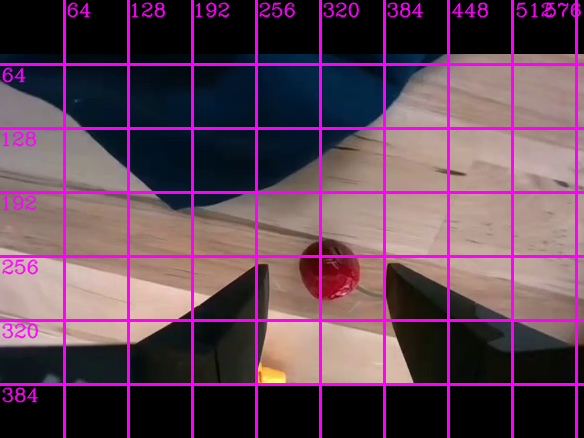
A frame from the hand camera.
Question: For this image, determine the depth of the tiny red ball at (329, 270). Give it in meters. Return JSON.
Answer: {"value_m": 0.119}

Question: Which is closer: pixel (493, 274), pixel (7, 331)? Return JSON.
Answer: {"value": "pixel (493, 274)"}

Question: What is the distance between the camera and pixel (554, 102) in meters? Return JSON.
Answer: {"value_m": 0.100}

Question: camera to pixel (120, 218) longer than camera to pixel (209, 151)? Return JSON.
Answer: {"value": true}

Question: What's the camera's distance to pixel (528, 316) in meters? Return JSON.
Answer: {"value_m": 0.139}

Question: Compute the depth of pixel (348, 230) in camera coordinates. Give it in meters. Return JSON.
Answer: {"value_m": 0.128}

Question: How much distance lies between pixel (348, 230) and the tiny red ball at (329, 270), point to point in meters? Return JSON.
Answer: {"value_m": 0.019}

